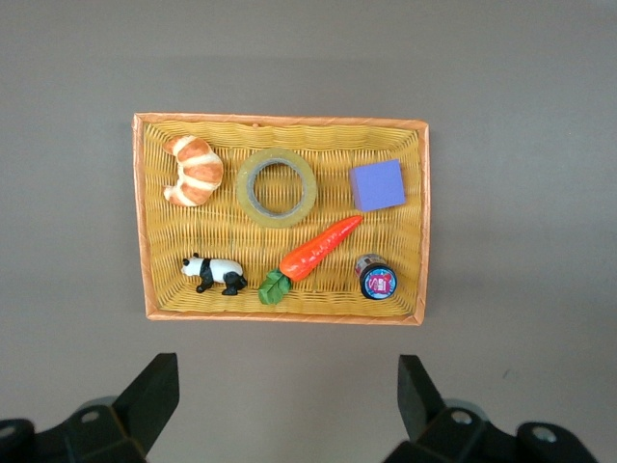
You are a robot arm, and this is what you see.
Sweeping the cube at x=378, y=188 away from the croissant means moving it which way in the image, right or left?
Right
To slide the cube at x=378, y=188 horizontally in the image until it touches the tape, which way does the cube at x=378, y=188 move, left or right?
Left
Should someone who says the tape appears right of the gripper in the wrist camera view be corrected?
Yes
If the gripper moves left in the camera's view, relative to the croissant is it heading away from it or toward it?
Toward it
